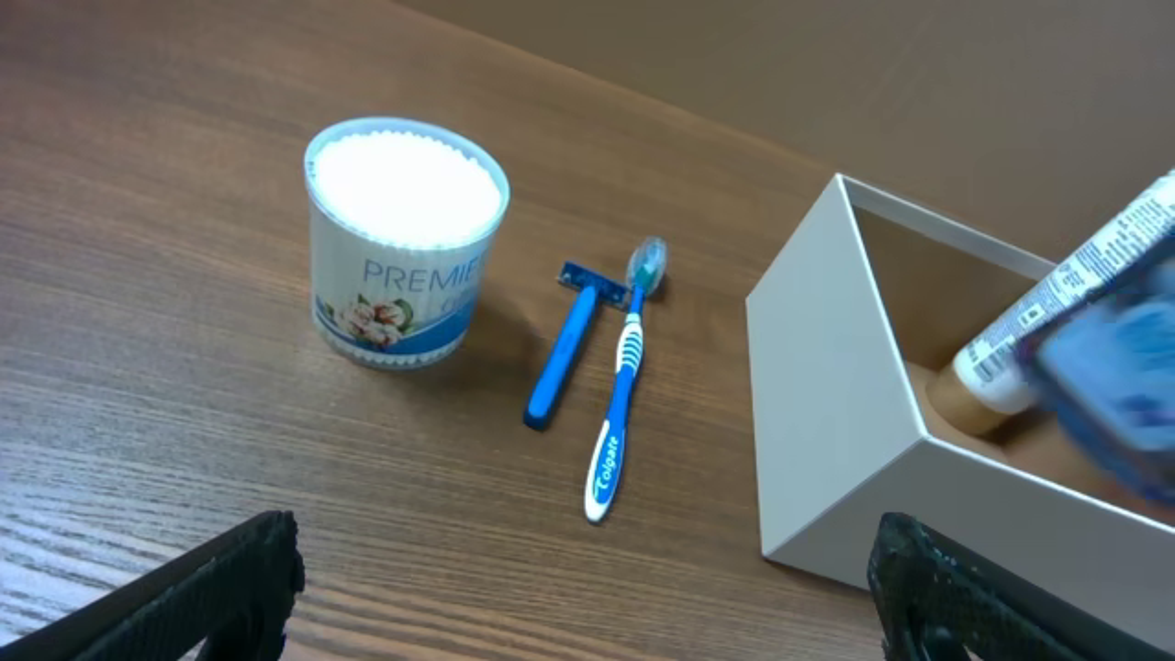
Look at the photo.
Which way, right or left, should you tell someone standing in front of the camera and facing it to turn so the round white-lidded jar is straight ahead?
right

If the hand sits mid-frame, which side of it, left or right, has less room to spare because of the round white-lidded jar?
left

